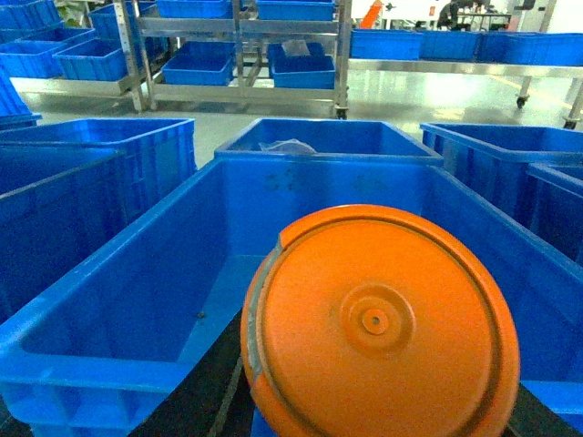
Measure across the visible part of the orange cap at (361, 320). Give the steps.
True span ≈ 4.7 cm
Edges: (242, 320), (511, 320)
Span in pixels = 511 − 242 = 269 px
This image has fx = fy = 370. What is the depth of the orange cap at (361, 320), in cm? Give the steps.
Distance = focal length × true span / span in pixels = 370 × 4.7 / 269 = 6.5 cm
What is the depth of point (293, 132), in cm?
96.6
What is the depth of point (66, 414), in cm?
15.6
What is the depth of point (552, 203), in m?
0.490
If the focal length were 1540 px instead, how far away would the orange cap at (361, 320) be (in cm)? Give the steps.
Distance = focal length × true span / span in pixels = 1540 × 4.7 / 269 = 26.9 cm
